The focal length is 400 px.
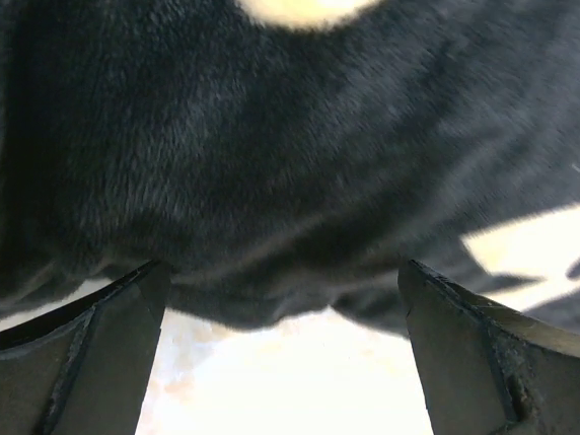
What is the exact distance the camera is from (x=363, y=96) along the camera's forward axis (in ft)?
0.327

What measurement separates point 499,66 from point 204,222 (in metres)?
0.090

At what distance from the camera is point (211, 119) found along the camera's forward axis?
0.102 m

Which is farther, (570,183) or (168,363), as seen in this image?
(168,363)

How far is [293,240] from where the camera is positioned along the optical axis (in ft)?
0.440

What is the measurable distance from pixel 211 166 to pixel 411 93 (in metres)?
0.056

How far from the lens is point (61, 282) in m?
0.142

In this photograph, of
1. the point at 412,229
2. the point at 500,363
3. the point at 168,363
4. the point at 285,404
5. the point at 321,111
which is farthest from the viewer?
the point at 285,404

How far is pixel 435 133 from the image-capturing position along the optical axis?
10.7cm

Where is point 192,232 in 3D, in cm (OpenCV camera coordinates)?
(-3.0, 0.5, 12.1)

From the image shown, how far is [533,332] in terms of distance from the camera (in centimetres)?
8.2

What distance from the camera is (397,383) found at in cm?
29.0

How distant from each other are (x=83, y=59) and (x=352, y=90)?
0.063 m

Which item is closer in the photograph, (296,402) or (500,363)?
(500,363)

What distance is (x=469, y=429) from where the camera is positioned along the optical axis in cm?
9.4

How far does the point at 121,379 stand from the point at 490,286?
0.158m

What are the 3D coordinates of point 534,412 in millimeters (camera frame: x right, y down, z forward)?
(43, 34, 69)

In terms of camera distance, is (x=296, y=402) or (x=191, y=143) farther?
(x=296, y=402)

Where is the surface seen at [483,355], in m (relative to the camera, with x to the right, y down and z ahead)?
(0.043, 0.031, 0.088)

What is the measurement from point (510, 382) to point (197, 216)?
88 millimetres

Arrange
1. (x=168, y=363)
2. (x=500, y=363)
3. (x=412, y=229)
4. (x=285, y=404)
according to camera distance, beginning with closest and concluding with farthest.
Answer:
(x=500, y=363) < (x=412, y=229) < (x=168, y=363) < (x=285, y=404)

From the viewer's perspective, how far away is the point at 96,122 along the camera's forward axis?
9.9 cm

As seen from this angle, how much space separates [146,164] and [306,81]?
4.8cm
